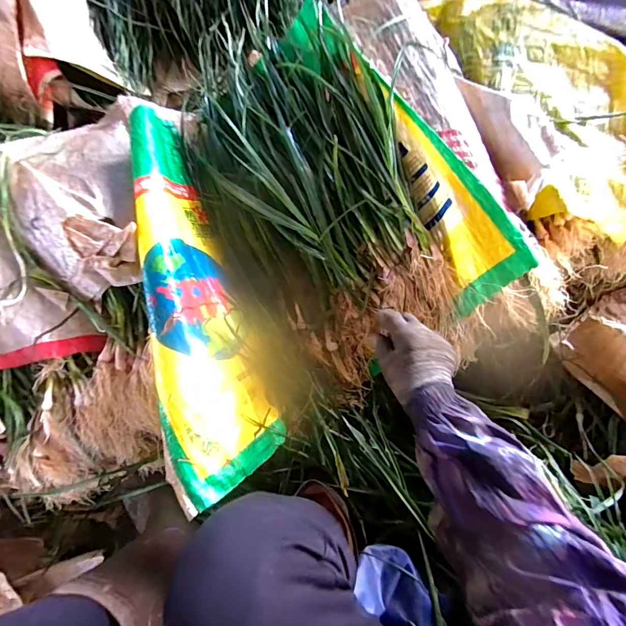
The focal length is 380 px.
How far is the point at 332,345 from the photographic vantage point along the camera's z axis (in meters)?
0.581

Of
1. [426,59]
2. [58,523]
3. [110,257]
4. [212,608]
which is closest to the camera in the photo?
[212,608]

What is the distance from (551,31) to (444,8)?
0.702 feet

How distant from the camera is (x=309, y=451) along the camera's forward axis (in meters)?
0.616

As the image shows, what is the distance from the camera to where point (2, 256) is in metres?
0.576

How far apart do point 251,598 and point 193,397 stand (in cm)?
27.5

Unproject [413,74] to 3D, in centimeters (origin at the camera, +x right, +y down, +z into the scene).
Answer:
(15.4, -36.7, 57.9)

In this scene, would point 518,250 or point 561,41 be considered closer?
point 518,250

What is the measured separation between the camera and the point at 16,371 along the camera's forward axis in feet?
1.821

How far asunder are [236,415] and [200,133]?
50.6cm

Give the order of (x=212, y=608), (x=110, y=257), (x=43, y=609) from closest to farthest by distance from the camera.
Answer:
(x=212, y=608) < (x=43, y=609) < (x=110, y=257)

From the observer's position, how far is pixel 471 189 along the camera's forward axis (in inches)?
19.08

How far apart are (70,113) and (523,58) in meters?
0.975

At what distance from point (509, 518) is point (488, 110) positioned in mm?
570

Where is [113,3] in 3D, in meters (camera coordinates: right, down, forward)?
(-0.500, -0.777, 0.947)

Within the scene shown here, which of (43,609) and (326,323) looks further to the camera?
(326,323)

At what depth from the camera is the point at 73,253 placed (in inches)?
21.35

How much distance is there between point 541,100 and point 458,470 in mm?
573

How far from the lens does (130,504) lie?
654 mm

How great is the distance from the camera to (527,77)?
605mm

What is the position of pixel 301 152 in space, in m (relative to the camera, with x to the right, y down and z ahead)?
(-0.018, -0.250, 0.588)

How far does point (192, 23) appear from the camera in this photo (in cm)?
94.6

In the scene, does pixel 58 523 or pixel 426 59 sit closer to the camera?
pixel 426 59
